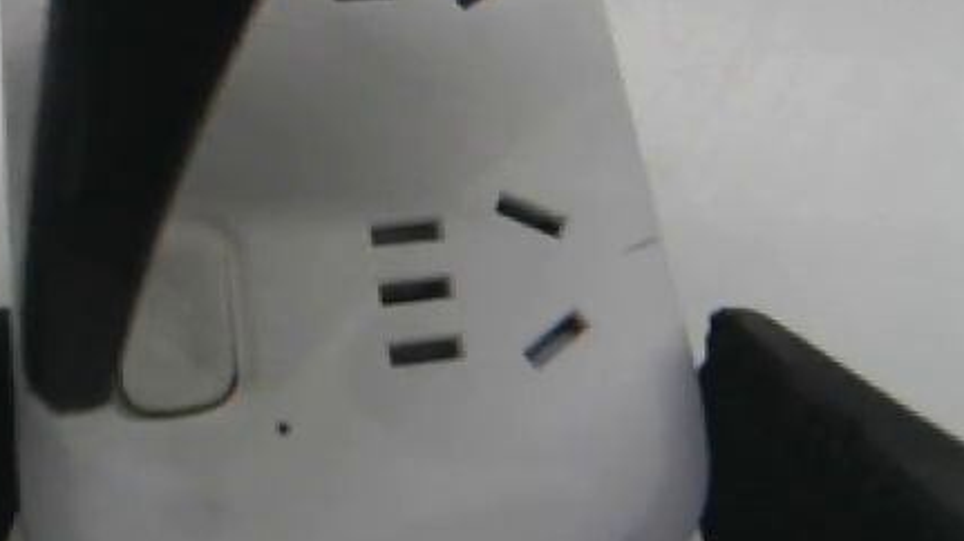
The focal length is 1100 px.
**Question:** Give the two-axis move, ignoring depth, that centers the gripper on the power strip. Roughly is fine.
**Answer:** Right by 0 cm, then up by 1 cm

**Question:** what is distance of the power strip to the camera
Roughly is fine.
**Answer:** 11 cm

